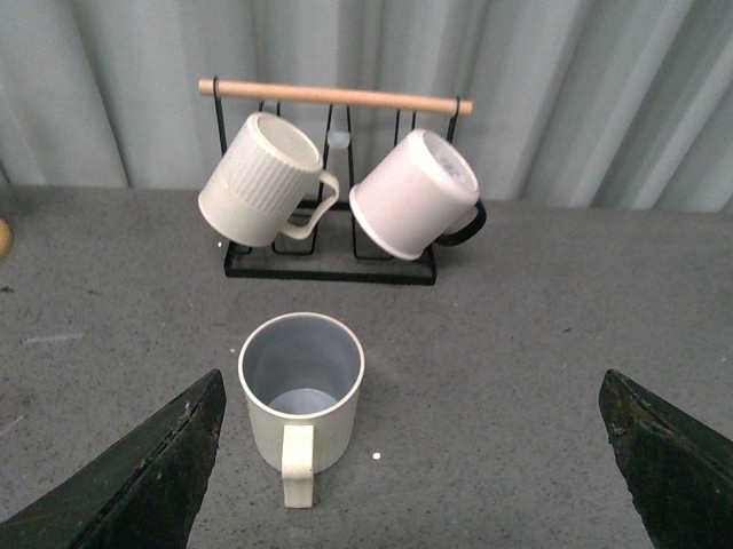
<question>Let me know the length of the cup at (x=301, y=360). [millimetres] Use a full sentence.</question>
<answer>The physical length of the cup at (x=301, y=360) comes to roughly 127 millimetres.</answer>
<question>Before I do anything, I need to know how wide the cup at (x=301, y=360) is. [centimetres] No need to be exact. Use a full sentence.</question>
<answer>Measured across, the cup at (x=301, y=360) comes to 7 centimetres.</answer>
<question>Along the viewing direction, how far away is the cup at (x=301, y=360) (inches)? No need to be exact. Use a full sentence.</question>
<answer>The distance between the lens and the cup at (x=301, y=360) is 14 inches.</answer>
